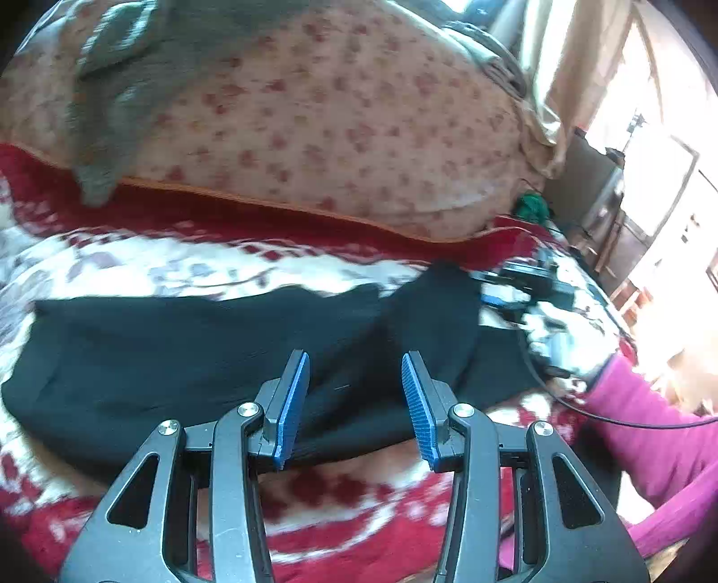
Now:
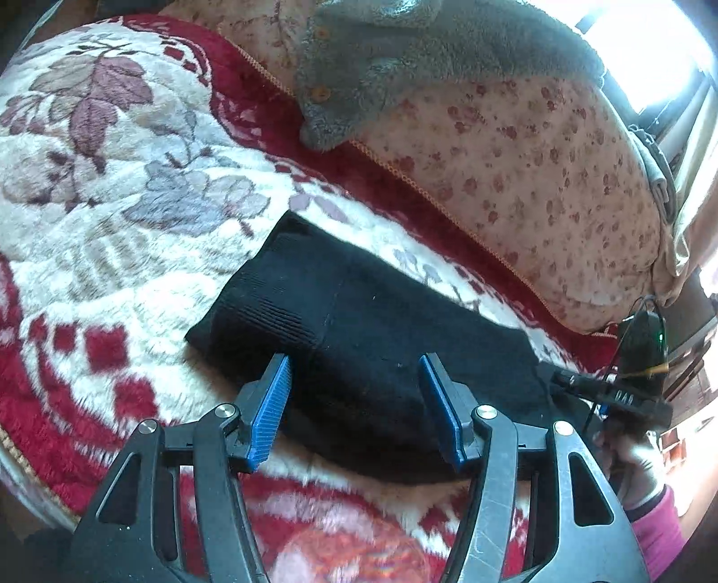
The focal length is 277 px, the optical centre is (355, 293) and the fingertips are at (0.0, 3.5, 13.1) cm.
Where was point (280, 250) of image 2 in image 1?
[34, 338]
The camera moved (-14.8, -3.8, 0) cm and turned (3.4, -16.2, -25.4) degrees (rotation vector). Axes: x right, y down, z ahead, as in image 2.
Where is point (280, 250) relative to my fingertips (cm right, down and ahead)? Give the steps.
In image 1: (34, 338)
Lens distortion: too large to triangulate
Depth ≈ 15.3 cm
Right of the camera ≈ -4.3 cm
Down from the camera ≈ -2.5 cm
From the fingertips = (right, down, depth) - fingertips = (-4.3, -2.5, 15.3) - (0.0, 3.5, 13.1) = (-4.3, -6.0, 2.2) cm
Between the fingers? no
